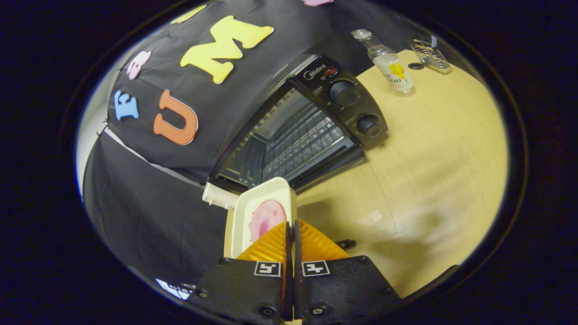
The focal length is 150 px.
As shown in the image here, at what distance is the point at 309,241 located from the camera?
0.10 meters

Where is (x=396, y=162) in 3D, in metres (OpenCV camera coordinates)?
(0.177, -0.005, 0.192)

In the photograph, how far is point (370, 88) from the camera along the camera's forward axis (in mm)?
300

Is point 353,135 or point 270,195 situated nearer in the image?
point 270,195

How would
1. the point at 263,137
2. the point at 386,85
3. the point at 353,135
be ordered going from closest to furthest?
the point at 353,135 → the point at 386,85 → the point at 263,137

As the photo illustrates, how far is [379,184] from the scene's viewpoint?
8.02 inches

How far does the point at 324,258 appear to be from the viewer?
0.251 feet

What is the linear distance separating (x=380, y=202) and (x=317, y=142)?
19.9cm

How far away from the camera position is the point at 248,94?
0.51 meters

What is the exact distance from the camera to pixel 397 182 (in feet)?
0.58

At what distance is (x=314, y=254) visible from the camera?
83mm

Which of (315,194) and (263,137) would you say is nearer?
(315,194)

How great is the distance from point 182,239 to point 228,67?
1275 millimetres

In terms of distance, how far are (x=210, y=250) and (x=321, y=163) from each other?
115.6cm

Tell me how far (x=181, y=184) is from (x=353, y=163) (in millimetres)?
839

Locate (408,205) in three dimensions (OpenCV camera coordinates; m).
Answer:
(0.171, 0.065, 0.147)

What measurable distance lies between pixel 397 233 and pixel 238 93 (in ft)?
2.23

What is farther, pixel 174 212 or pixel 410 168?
pixel 174 212

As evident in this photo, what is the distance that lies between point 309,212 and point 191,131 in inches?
27.90

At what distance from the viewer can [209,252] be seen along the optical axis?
801 millimetres

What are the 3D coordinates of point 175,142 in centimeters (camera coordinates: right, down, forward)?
(-66.1, -15.2, 63.3)

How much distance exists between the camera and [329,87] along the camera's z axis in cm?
15.3

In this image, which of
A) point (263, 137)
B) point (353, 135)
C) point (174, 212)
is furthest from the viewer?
point (174, 212)
